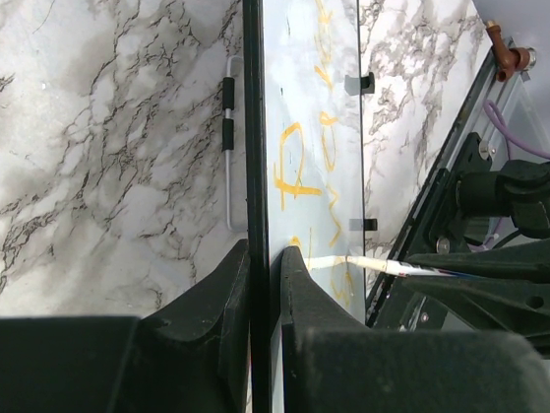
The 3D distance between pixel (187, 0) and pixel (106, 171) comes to 15.6 cm.
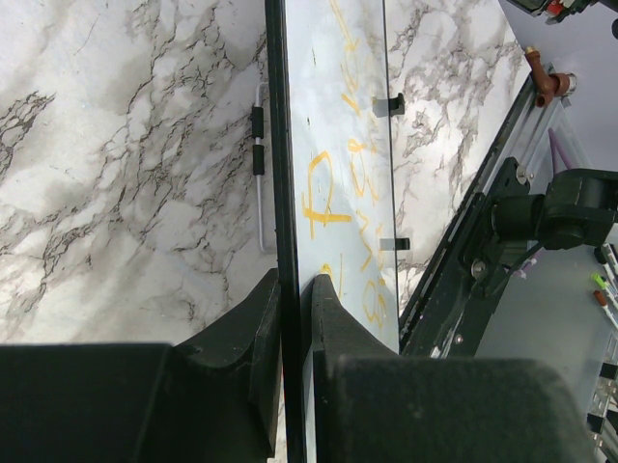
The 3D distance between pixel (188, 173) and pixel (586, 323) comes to 77.0 cm.
